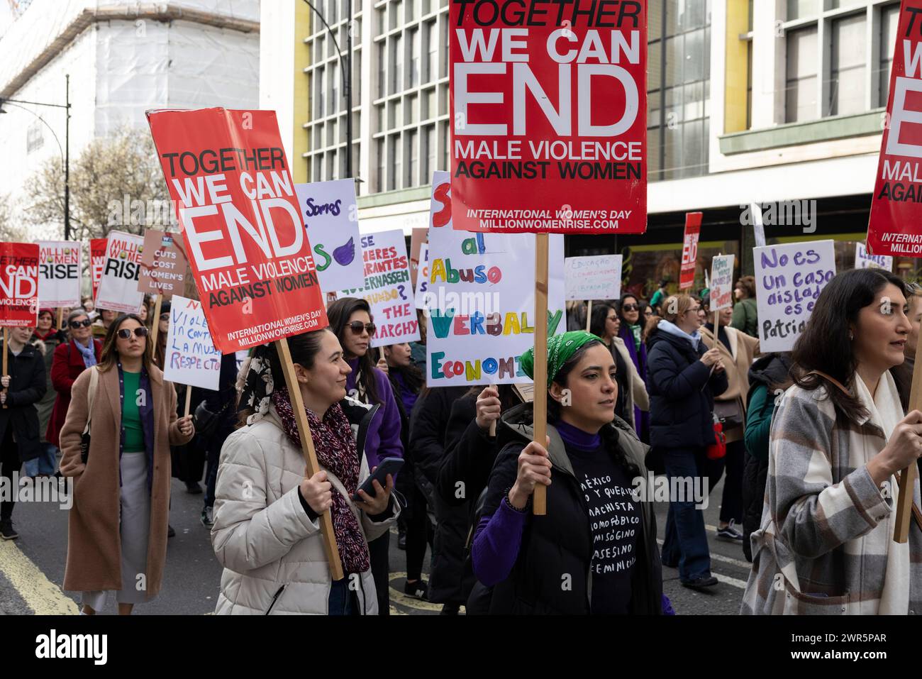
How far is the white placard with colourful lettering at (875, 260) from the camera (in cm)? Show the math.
Edge pixels: (855, 255), (893, 258)
Real size ~ 31.3 cm
Size in the image = sqrt((893 - 855)**2 + (258 - 255)**2) = 38 px
Focal length ~ 970 px
Distance from the camera = focal length * real size / size in the image = 970 * 31.3 / 38 = 799.0 cm
